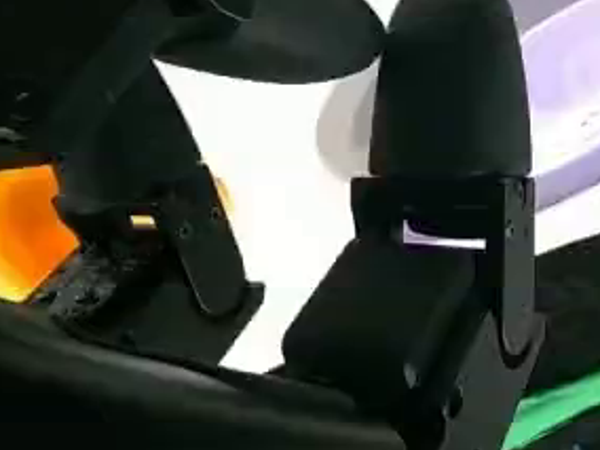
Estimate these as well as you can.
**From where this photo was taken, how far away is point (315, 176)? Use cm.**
31.4 centimeters

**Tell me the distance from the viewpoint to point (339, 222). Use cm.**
37.4 centimeters

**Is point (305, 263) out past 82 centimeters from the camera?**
no

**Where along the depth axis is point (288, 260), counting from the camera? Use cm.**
39.2 centimeters

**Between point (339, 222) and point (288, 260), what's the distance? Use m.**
0.034 meters

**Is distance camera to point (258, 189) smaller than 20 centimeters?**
no

